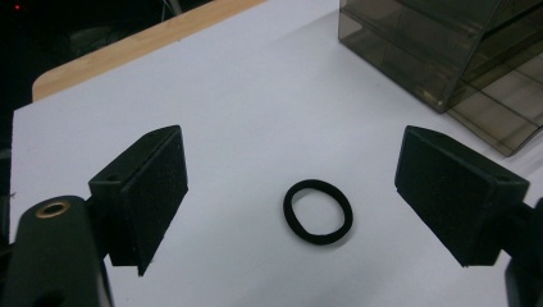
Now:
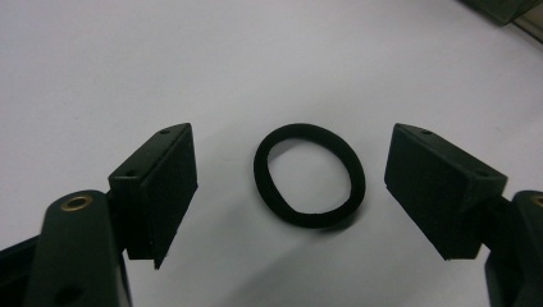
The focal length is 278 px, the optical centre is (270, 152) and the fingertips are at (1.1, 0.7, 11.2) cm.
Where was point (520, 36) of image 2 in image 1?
[453, 121]
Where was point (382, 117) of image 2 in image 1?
[365, 173]
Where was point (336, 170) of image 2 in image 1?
[335, 209]
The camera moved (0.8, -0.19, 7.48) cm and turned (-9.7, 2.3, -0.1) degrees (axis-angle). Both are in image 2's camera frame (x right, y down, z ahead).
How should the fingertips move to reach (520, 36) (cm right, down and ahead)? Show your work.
In image 1: (453, 121)
Lens distortion: small
Without the rotation = (453, 121) rotated by (9.7, -2.3, 0.1) degrees = (443, 74)
Parallax in x = 443 - 520 = -77 px
Pixels from centre = 443 - 270 = 173 px
Depth = (focal length * move right - pixels from centre * move ahead) / parallax = (278 * 0.8 - 173 * 7.48) / (-77) = (222.4 - 1294.04) / (-77) = -1071.64 / (-77) = 13.9 cm
Right of the camera = (x - centre x) * depth / focal length = (520 - 270) * 13.9 / 278 = 12.5 cm
Down from the camera = (y - centre y) * depth / focal length = (36 - 152) * 13.9 / 278 = -5.8 cm
Offset = (right, down, depth) - fingertips = (12.5, -5.8, 13.9) - (1.1, 0.7, 11.2) = (11.4, -6.5, 2.7) cm
Would closing now pinch that exact spot? no
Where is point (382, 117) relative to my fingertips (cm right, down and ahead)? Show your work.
In image 1: (365, 173)
Lens distortion: small
Without the rotation = (365, 173) rotated by (9.7, -2.3, 0.1) degrees = (353, 126)
Parallax in x = 353 - 382 = -29 px
Pixels from centre = 353 - 270 = 83 px
Depth = (focal length * move right - pixels from centre * move ahead) / parallax = (278 * 0.8 - 83 * 7.48) / (-29) = (222.4 - 620.84) / (-29) = -398.44 / (-29) = 13.7 cm
Right of the camera = (x - centre x) * depth / focal length = (382 - 270) * 13.7 / 278 = 5.5 cm
Down from the camera = (y - centre y) * depth / focal length = (117 - 152) * 13.7 / 278 = -1.7 cm
Offset = (right, down, depth) - fingertips = (5.5, -1.7, 13.7) - (1.1, 0.7, 11.2) = (4.4, -2.4, 2.5) cm
Would closing now pinch that exact spot? no
